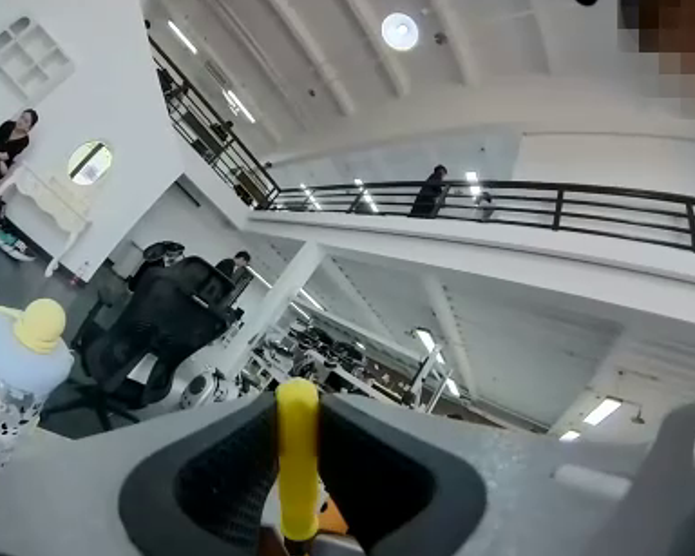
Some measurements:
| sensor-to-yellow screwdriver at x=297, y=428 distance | 0.3 ft. |
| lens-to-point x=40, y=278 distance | 5.5 ft. |
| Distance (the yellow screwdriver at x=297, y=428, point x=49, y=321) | 0.7 ft. |
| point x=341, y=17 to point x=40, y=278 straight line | 20.9 ft. |
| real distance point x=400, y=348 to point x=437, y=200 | 6.8 ft. |
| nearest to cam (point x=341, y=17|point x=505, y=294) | Point x=505, y=294. |
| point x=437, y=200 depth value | 11.3 ft. |
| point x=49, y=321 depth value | 0.5 ft. |
